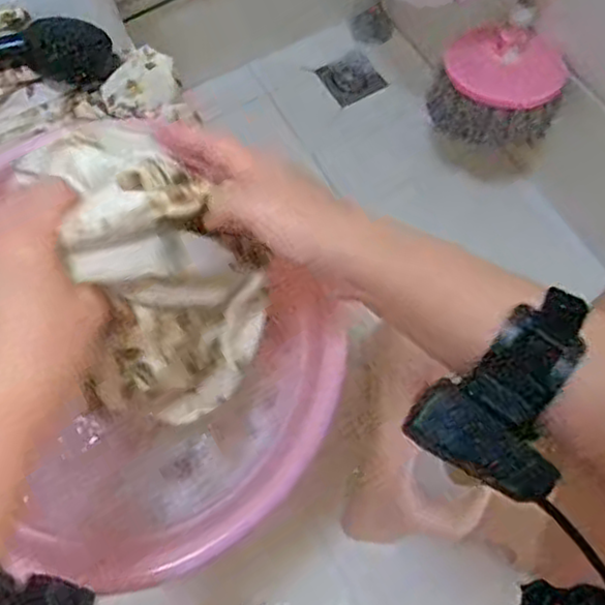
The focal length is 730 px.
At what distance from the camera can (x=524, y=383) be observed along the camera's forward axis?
0.373 m

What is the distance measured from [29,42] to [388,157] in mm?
853

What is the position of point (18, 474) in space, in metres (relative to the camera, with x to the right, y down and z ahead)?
(-0.133, 0.078, 0.347)

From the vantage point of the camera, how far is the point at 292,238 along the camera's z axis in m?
0.385

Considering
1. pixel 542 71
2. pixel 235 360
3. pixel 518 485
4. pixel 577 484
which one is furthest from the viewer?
pixel 542 71

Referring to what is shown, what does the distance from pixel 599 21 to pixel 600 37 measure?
0.92 inches

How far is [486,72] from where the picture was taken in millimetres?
1021

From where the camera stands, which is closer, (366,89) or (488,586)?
(488,586)

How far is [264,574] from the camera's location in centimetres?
107.9

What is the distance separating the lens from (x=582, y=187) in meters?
1.146

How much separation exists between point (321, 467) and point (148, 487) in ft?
1.714

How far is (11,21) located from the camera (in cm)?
68.9

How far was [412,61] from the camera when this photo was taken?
134.4cm

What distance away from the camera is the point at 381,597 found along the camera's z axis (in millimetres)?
1069

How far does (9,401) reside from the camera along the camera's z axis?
350 mm

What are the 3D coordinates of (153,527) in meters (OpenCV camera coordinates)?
(-0.113, 0.165, 0.576)

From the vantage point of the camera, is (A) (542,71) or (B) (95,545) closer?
(B) (95,545)

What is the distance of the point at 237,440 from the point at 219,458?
0.020 m

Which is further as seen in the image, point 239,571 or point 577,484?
point 239,571

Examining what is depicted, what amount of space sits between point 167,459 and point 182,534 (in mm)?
55

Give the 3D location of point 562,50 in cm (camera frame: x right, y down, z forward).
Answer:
(36.1, -35.2, 99.7)

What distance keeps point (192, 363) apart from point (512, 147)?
0.787 m

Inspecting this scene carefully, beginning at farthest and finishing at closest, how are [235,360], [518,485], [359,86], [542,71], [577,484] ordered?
[359,86] > [542,71] > [235,360] > [577,484] > [518,485]
